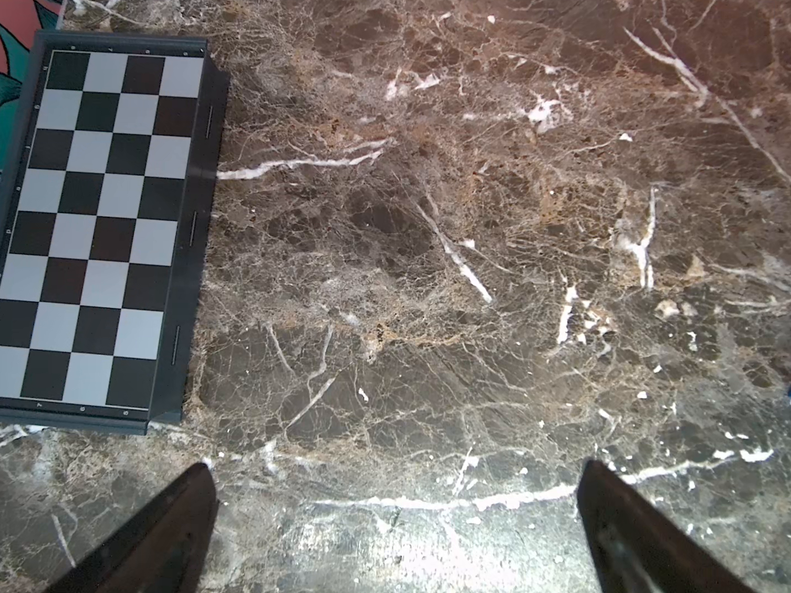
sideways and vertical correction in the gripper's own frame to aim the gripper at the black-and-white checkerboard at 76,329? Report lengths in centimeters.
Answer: 19.8 left / 4.8 down
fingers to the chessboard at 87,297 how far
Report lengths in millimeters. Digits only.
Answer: 241
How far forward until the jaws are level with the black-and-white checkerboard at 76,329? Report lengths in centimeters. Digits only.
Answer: 13.0
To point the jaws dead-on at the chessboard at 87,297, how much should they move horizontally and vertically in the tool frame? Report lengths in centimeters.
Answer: 19.3 left / 3.3 down
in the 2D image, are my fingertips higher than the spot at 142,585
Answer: yes
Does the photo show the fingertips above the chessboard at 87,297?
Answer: no
